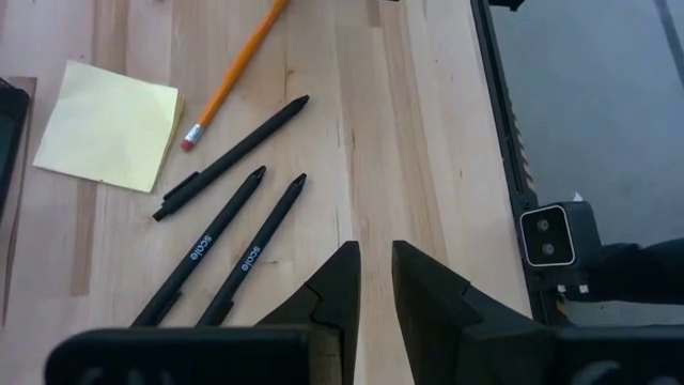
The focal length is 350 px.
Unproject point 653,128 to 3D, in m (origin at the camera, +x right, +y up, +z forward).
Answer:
(1.427, 0.310, 1.582)

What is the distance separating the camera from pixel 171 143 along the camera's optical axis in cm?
25.4

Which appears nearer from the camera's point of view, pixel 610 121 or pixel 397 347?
pixel 397 347

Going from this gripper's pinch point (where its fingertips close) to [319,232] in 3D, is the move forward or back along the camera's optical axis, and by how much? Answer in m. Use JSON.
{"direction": "forward", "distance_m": 0.150}

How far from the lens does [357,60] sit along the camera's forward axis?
304 millimetres

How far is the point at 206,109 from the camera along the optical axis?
0.859ft

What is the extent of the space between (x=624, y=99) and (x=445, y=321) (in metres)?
2.06

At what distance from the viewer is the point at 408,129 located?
0.30m

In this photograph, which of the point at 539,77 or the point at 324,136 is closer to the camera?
the point at 324,136

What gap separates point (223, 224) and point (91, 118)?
119mm

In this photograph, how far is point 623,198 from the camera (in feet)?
4.75

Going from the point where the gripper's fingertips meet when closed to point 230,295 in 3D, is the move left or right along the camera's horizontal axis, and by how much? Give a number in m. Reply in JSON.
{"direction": "left", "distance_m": 0.087}

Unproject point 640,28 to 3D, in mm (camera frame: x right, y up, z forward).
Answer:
(1506, 853, 1745)

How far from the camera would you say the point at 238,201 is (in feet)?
0.81

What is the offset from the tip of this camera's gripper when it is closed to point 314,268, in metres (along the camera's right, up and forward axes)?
(-0.032, -0.034, 0.143)

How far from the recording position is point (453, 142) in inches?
11.89

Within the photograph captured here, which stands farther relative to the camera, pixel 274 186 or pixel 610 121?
pixel 610 121

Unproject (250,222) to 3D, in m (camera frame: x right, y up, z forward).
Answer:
(-0.069, -0.020, 0.252)

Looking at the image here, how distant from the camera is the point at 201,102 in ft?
0.88

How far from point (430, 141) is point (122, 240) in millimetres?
246

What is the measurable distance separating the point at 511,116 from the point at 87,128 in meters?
0.34

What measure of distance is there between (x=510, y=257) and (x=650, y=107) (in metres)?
1.92

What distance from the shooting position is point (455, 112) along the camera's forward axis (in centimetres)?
31.0

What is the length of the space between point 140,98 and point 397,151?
19.8cm

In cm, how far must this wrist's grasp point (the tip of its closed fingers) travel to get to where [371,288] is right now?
15.6
